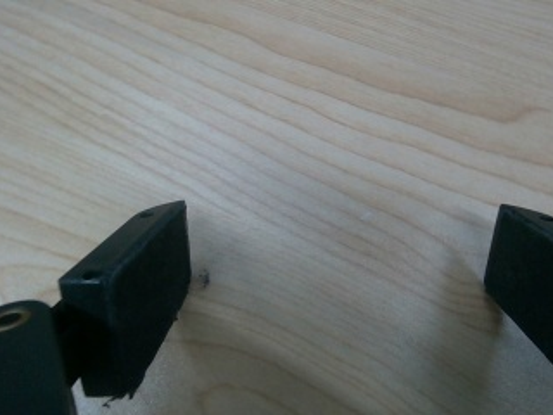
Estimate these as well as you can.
Q1. Could you estimate how far point (45, 227) is from the camera?
A: 6 centimeters B: 11 centimeters C: 46 centimeters D: 23 centimeters
A1. B

Q2. camera to point (40, 244) distance pls
A: 5 centimeters B: 11 centimeters C: 54 centimeters D: 24 centimeters
A2. B

Q3. what's the real distance point (334, 175) to point (33, 220)
A: 5 centimeters B: 9 centimeters
A3. B

Q4. Looking at this photo, what's the depth of point (211, 66)?
A: 14 centimeters B: 9 centimeters
A4. A

